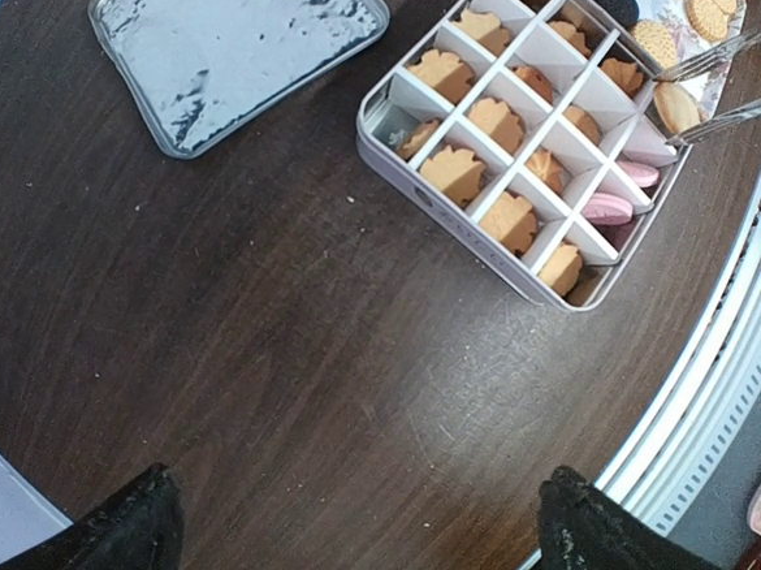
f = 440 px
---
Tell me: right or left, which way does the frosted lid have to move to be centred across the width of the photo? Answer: right
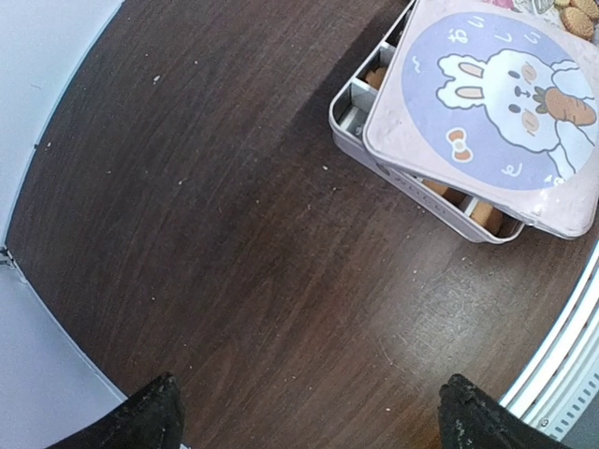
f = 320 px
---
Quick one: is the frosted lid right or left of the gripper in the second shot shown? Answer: right
